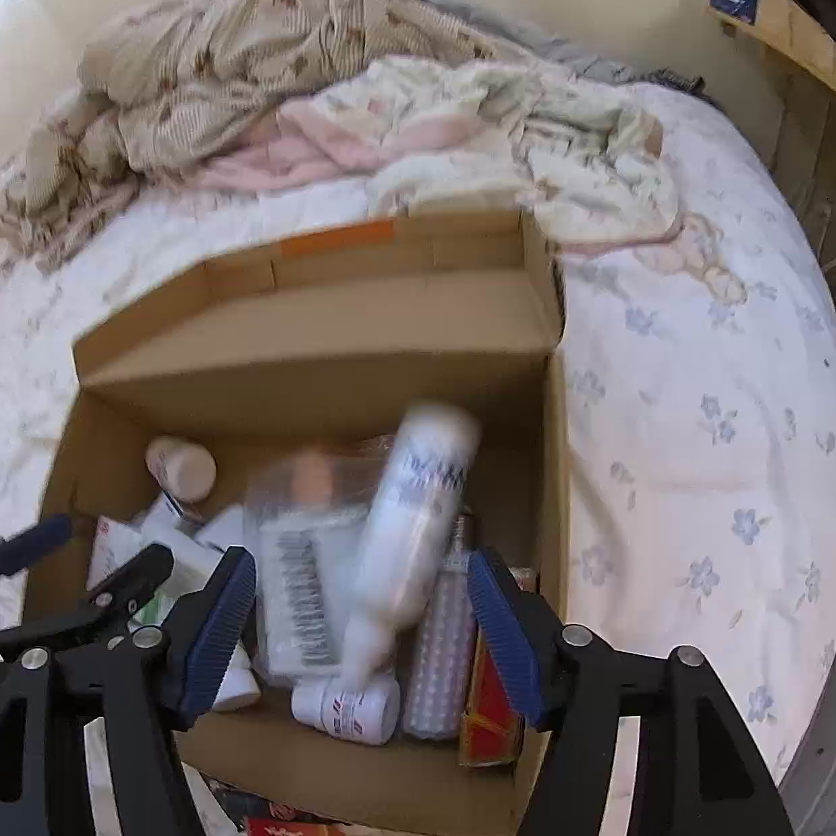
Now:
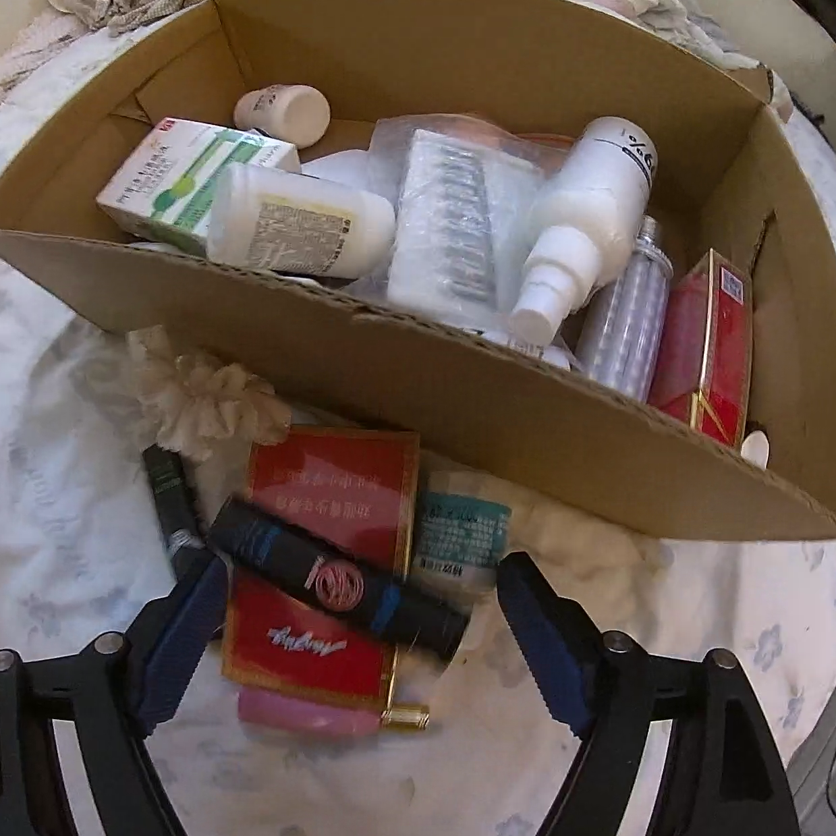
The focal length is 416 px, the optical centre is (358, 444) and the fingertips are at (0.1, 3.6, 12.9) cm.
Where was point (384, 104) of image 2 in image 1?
[252, 437]
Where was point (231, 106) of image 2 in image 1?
[142, 456]
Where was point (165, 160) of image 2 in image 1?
[116, 565]
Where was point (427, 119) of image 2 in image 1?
[279, 476]
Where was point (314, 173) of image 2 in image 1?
[212, 540]
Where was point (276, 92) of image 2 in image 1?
[167, 458]
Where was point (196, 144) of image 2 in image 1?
[129, 552]
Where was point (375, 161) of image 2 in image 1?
[249, 528]
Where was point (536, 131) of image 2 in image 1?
[368, 436]
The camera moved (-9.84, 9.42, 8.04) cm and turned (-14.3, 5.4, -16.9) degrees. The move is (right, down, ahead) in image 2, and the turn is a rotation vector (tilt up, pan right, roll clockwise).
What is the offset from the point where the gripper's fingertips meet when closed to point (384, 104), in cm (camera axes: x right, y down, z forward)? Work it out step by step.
In image 1: (252, 437)
Lens distortion: too large to triangulate
Depth ≈ 17.3 cm
Right of the camera ≈ 1.4 cm
Down from the camera ≈ -18.8 cm
From the fingertips = (right, down, depth) - fingertips = (1.4, -18.8, 17.3) - (0.1, 3.6, 12.9) = (1.3, -22.4, 4.4) cm
Is that point where the fingertips would close? no
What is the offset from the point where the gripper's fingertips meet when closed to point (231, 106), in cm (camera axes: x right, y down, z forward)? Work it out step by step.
In image 1: (142, 456)
Lens distortion: too large to triangulate
Depth ≈ 17.8 cm
Right of the camera ≈ -7.6 cm
Down from the camera ≈ -20.1 cm
From the fingertips = (right, down, depth) - fingertips = (-7.6, -20.1, 17.8) - (0.1, 3.6, 12.9) = (-7.7, -23.7, 4.9) cm
Is that point where the fingertips would close? no
